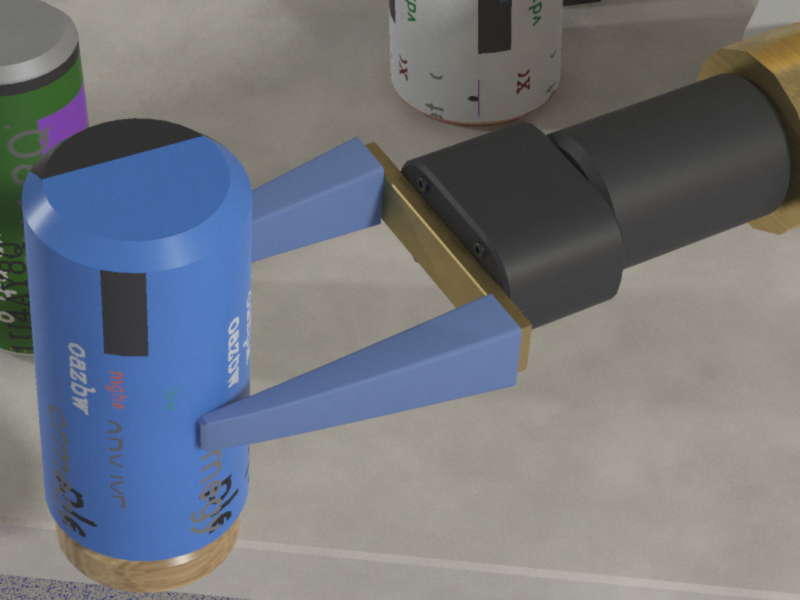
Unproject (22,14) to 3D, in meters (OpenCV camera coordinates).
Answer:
(-0.135, -0.102, 0.872)

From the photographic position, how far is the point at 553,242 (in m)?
0.744

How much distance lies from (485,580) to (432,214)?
152 millimetres

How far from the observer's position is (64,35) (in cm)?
86.2

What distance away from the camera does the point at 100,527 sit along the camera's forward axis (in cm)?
72.9

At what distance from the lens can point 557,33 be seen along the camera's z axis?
1035 millimetres

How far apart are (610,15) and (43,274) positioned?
494 millimetres

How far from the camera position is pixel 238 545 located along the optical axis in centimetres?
85.6

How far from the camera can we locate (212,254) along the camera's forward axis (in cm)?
66.1

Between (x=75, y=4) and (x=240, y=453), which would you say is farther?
(x=75, y=4)

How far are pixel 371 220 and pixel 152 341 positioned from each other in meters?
0.133

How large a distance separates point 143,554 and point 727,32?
1.535 ft

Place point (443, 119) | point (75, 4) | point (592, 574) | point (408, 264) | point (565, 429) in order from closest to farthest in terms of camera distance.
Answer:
point (592, 574), point (565, 429), point (408, 264), point (443, 119), point (75, 4)

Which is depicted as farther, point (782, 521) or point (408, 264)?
point (408, 264)

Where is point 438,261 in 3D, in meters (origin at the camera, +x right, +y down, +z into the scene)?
(0.012, -0.012, 0.759)

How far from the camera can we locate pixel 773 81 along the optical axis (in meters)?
0.786

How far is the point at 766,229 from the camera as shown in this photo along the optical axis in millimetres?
819

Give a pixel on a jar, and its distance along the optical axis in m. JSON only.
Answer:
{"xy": [140, 346], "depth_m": 0.673}
